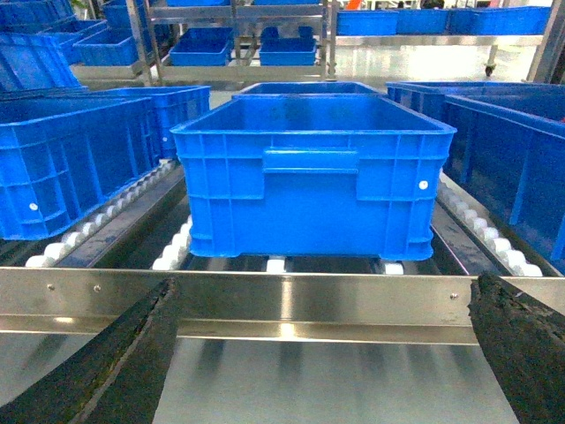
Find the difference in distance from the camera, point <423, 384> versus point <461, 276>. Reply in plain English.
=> The distance from the camera to point <423, 384> exceeds that to point <461, 276> by 27.0 cm.
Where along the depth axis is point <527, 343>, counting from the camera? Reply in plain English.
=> Point <527, 343> sits 8.4 cm from the camera.
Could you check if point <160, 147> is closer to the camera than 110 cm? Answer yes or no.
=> Yes.
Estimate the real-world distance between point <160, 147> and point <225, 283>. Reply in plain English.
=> The estimated distance from point <225, 283> to point <160, 147> is 60.0 cm.
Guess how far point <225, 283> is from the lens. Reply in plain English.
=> The estimated depth of point <225, 283> from the camera is 38.2 cm.
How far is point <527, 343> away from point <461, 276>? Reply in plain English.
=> In the real scene, point <527, 343> and point <461, 276> are separated by 32.0 cm, point to point.
